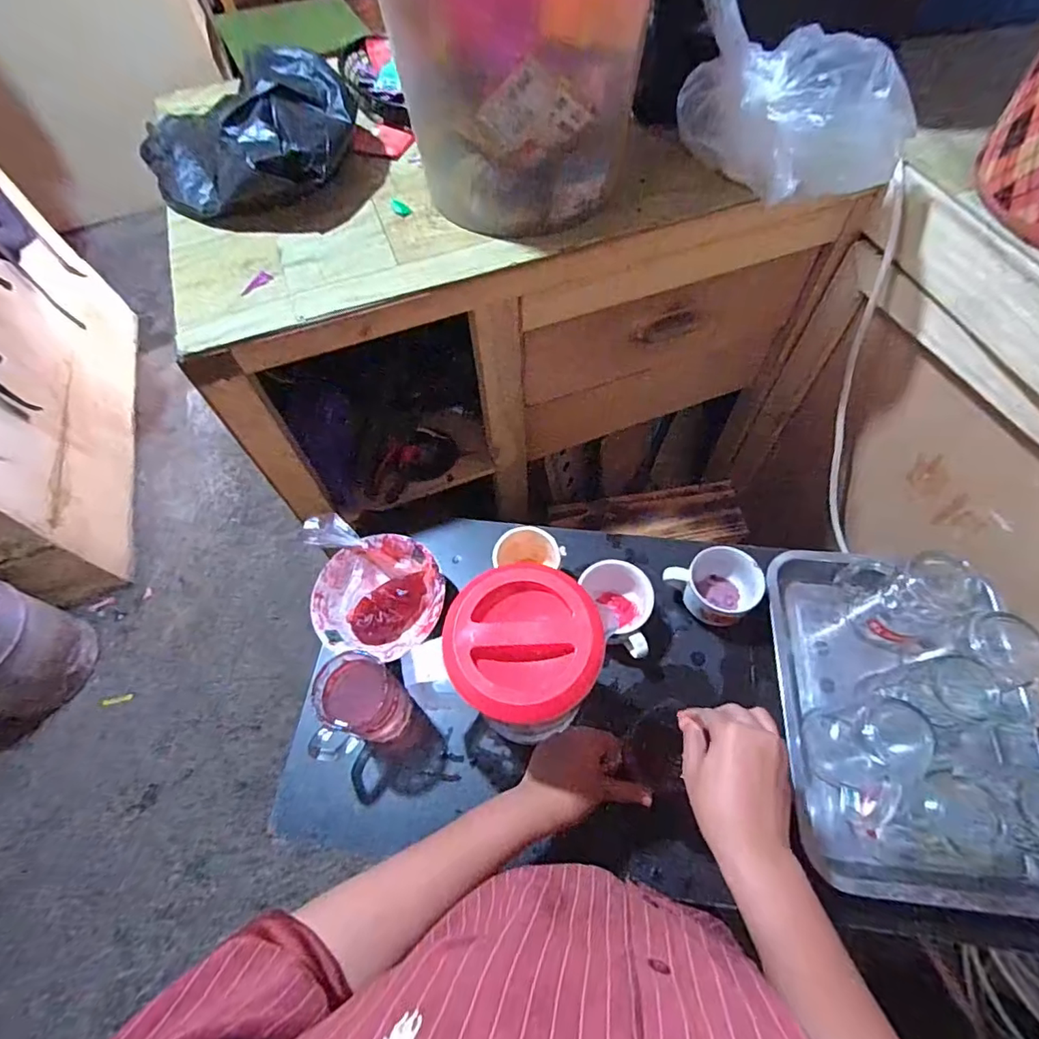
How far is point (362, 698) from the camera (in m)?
0.537
